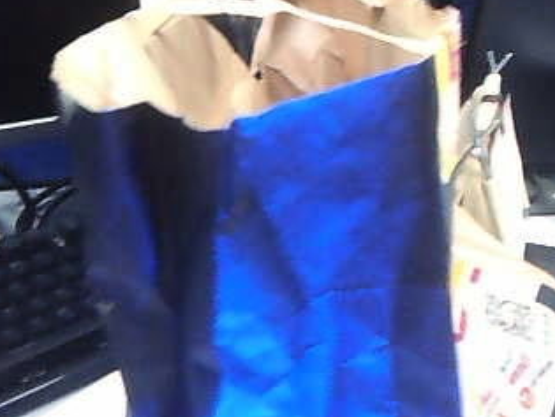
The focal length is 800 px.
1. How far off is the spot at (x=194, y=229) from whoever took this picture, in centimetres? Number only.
24.4
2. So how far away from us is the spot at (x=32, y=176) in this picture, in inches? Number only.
28.5
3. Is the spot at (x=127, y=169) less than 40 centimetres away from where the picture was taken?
Yes.
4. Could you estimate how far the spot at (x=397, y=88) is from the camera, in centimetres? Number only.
22.9
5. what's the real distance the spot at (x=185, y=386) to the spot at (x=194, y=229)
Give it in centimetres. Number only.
5.9
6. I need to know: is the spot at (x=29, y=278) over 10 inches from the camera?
Yes.
